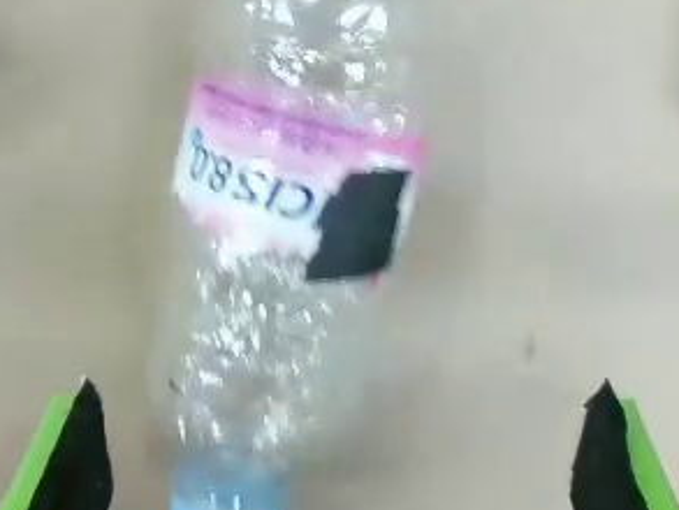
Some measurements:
depth of the surface at [216, 26] -> 18.2 centimeters
depth of the surface at [420, 418] -> 25.0 centimeters
depth of the surface at [105, 40] -> 21.2 centimeters
depth of the surface at [156, 35] -> 21.3 centimeters
depth of the surface at [619, 91] -> 22.6 centimeters
depth of the surface at [293, 96] -> 17.3 centimeters
Give me the range from the camera to the surface at [381, 207]. -> 18.0 centimeters
